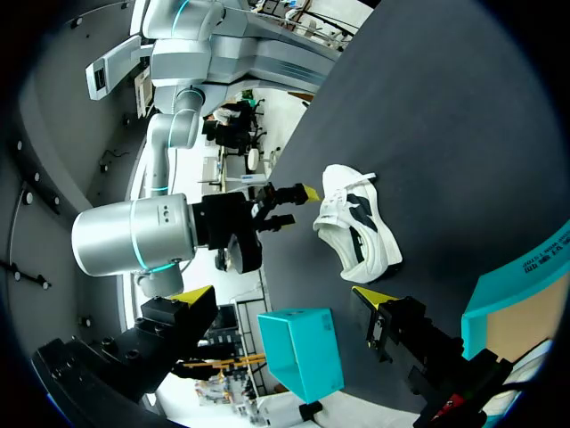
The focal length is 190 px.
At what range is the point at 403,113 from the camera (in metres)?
0.276

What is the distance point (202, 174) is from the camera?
3.739 meters

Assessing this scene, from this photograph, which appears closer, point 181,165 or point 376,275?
point 376,275

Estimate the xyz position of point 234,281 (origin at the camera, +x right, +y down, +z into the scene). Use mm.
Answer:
(-861, 1104, 3124)

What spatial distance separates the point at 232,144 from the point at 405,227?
3403 millimetres

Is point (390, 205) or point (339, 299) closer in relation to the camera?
point (390, 205)

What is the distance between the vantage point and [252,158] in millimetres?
2666

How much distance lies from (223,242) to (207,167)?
4119 mm

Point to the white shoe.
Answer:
(360, 235)

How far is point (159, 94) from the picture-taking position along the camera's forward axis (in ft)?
1.822

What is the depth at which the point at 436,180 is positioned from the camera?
0.237 meters

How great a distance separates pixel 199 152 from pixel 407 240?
4614 millimetres

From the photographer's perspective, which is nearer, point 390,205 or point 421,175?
point 421,175

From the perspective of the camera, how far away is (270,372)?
633 mm

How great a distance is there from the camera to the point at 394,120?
11.89 inches

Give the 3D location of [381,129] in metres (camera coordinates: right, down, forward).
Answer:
(0.213, -0.193, 0.336)

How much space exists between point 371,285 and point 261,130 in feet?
12.732

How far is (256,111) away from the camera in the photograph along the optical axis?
4018mm
